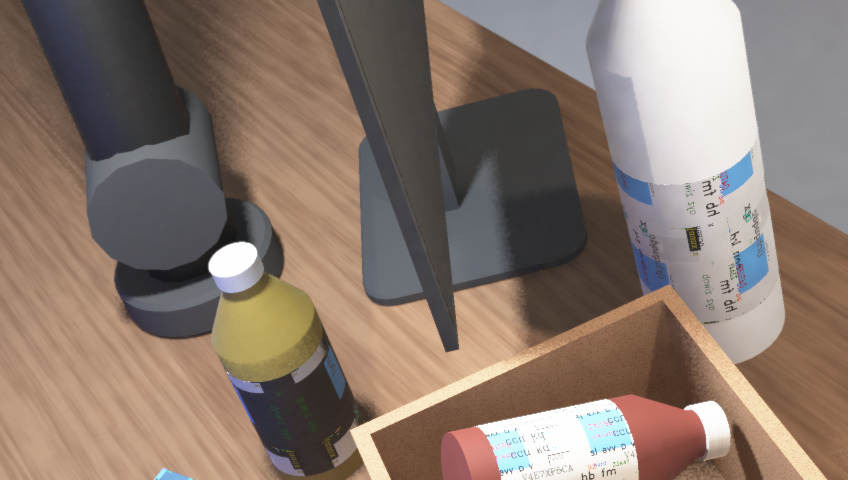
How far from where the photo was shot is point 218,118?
132.1cm

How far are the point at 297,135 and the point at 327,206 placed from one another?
114 mm

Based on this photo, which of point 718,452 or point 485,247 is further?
point 485,247

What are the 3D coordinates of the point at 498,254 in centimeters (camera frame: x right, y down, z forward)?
(5.4, 1.1, 106.1)

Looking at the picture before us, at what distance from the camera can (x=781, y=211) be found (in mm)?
1030

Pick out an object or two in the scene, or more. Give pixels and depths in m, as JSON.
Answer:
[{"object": "bottle", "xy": [590, 443], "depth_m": 0.734}]

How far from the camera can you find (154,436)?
102.8cm

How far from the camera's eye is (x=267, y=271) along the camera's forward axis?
1105mm

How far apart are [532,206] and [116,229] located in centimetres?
30.7

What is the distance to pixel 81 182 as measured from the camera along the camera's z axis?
51.26 inches

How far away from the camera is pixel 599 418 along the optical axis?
744mm

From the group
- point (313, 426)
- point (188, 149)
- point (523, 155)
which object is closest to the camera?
point (313, 426)

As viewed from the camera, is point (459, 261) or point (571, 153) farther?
point (571, 153)

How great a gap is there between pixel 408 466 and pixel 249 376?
0.120 meters

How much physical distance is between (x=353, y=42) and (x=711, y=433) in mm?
277

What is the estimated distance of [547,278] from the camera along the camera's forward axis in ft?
3.420

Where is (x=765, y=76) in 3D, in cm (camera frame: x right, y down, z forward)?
(63.0, -30.2, 267.9)

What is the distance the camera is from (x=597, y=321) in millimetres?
824
